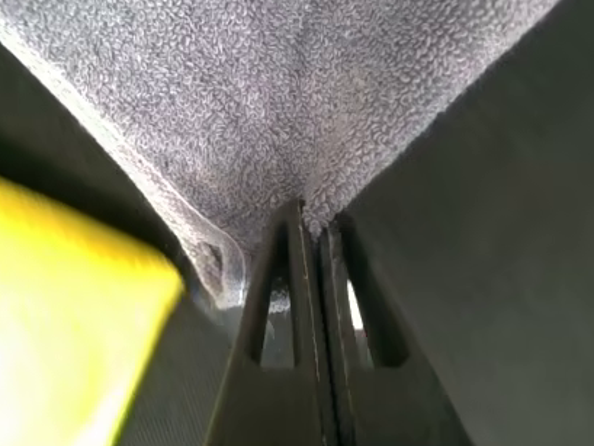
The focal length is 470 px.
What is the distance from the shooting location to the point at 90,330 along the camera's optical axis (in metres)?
0.130

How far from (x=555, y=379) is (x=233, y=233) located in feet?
0.509

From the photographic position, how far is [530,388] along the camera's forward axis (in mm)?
200

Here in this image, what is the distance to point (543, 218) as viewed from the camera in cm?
17.0

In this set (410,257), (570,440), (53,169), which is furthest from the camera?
(570,440)

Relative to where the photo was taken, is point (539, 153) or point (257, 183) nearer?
point (257, 183)

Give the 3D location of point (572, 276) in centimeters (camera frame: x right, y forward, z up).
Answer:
(10.3, 18.1, -2.0)

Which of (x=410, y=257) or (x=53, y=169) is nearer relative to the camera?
(x=53, y=169)

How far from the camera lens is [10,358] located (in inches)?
4.74

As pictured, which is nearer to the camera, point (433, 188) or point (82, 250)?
point (82, 250)

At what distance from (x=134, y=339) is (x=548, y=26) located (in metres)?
0.156

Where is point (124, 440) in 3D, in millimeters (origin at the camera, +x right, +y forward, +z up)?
(-74, 193, -94)

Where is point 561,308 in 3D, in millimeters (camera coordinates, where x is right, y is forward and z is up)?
(101, 186, -33)

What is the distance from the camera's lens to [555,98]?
154mm

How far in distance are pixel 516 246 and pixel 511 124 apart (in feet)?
0.147

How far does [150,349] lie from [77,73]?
10.4cm

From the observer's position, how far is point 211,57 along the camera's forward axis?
4.92 inches

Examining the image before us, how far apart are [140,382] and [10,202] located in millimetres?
91

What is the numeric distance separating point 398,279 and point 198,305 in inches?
2.92

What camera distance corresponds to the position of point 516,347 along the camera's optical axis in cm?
19.1

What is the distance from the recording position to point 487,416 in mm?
204

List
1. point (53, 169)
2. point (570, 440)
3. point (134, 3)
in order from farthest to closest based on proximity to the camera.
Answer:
point (570, 440) → point (53, 169) → point (134, 3)

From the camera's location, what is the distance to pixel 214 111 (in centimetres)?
12.9
